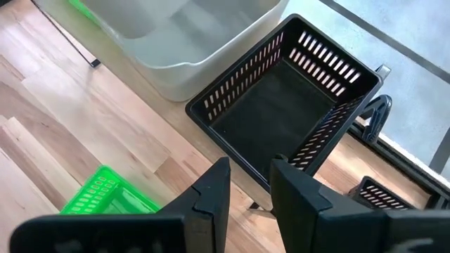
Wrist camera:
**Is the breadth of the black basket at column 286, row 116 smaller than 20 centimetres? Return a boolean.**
True

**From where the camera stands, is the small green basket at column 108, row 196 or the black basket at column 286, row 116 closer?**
The black basket

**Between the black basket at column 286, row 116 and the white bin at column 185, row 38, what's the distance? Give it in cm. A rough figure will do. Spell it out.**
Sixteen centimetres

